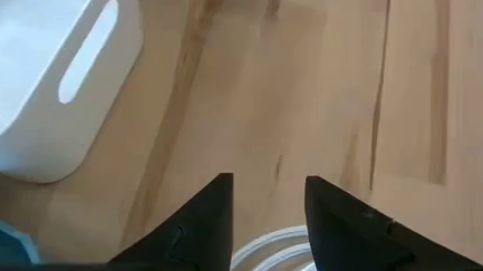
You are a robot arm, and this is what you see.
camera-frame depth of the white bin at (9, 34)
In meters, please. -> approx. 0.241 m
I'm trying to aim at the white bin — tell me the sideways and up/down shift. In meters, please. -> left 0.164 m, up 0.032 m
